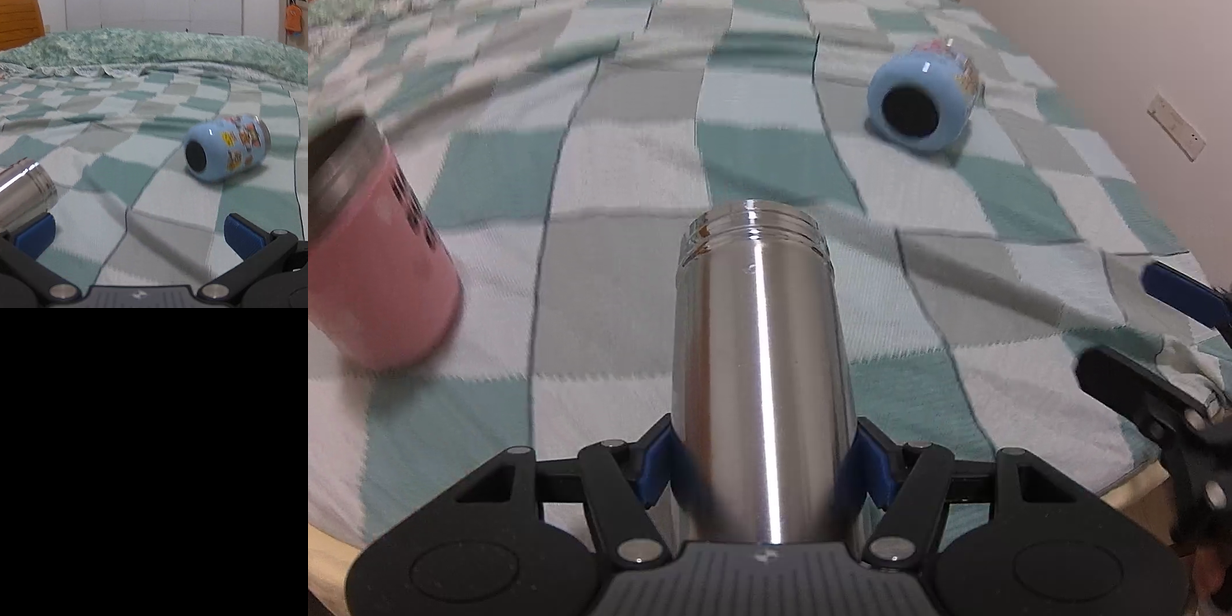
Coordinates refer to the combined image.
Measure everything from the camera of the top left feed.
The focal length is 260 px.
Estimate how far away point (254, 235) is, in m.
0.10
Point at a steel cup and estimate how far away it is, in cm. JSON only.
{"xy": [7, 198], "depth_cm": 22.4}
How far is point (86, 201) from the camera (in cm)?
31.7
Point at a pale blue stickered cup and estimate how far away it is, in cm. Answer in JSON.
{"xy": [227, 147], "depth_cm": 31.7}
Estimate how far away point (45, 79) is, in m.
1.02
